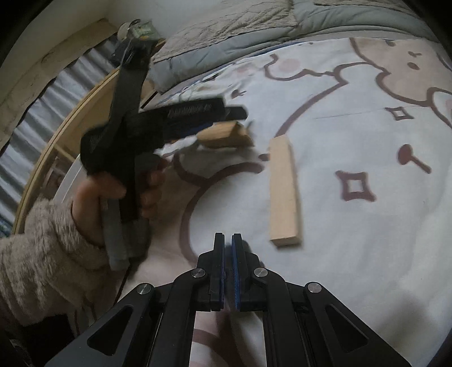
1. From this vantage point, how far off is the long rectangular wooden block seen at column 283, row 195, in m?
0.11 m
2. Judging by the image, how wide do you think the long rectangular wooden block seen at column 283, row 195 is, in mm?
21 mm
